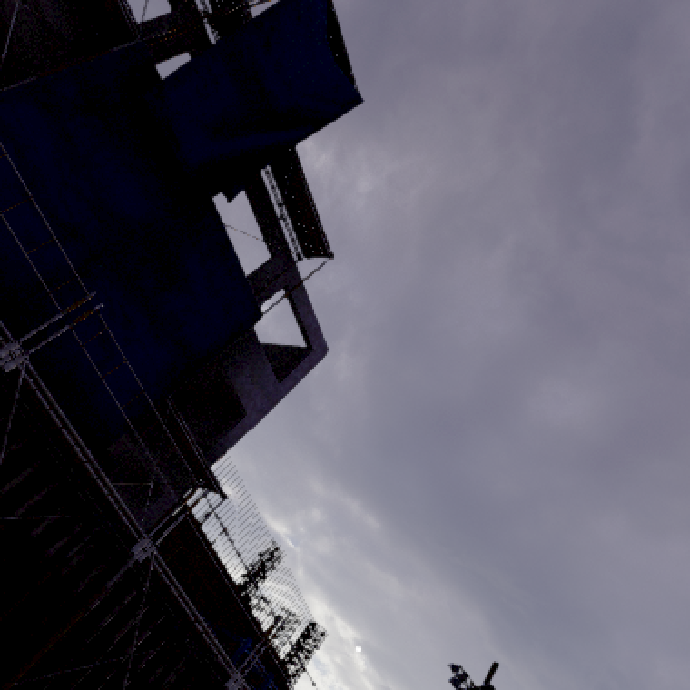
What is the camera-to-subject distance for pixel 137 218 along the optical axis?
14.2 meters

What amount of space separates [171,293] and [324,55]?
9531mm

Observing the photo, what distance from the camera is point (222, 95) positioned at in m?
15.8

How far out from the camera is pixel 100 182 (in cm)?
1344

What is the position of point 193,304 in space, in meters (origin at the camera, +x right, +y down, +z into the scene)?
(-4.27, -1.14, 15.78)

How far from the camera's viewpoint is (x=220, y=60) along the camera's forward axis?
51.4 feet

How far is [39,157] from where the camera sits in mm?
12308

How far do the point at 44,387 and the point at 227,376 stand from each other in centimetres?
1127

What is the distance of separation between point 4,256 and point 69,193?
7.04 feet

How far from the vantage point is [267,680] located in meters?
17.5

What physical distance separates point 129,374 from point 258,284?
6839 mm

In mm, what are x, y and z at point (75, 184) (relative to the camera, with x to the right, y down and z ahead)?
(-6284, -3731, 12972)

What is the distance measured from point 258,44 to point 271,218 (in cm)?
548

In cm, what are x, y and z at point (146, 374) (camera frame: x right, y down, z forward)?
(-528, 77, 1474)

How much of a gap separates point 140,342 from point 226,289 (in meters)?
3.18

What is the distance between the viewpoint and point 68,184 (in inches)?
505

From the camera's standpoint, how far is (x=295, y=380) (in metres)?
21.8

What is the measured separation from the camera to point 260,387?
20.4m
